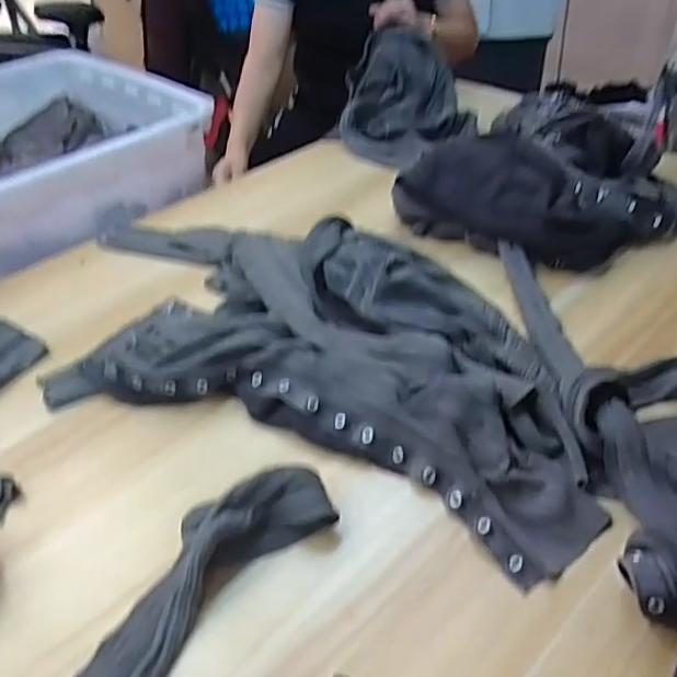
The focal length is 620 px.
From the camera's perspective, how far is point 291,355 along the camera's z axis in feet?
2.083

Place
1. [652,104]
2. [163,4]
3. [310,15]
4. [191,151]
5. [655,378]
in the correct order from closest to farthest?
[655,378], [652,104], [310,15], [191,151], [163,4]

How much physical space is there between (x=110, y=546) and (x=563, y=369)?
451 millimetres

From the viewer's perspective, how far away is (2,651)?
0.462 m

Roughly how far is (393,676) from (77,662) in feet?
0.755

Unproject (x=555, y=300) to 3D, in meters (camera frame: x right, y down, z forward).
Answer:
(0.261, -0.045, 0.740)

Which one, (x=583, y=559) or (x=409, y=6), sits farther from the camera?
(x=409, y=6)

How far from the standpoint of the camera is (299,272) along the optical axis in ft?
2.388

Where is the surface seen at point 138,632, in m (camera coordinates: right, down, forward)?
(-0.148, 0.218, 0.458)

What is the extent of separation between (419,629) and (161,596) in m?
0.198

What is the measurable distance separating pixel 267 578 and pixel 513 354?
12.48 inches

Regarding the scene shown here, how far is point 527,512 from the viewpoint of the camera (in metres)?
0.504

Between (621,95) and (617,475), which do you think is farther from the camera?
(621,95)

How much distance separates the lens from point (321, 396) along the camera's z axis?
60.7cm

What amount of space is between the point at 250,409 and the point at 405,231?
1.281 ft

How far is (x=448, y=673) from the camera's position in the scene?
43.5 centimetres

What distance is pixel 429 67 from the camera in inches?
44.96

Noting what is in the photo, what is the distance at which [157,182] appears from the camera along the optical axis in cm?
163.2

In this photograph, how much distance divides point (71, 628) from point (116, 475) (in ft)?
0.466

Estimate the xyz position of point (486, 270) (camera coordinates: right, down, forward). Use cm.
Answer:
(18.6, -8.6, 77.2)

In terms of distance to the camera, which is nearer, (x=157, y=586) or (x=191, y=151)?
(x=157, y=586)

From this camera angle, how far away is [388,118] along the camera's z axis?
1.100 meters

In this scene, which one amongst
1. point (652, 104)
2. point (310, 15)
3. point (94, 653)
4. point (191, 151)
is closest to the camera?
point (94, 653)
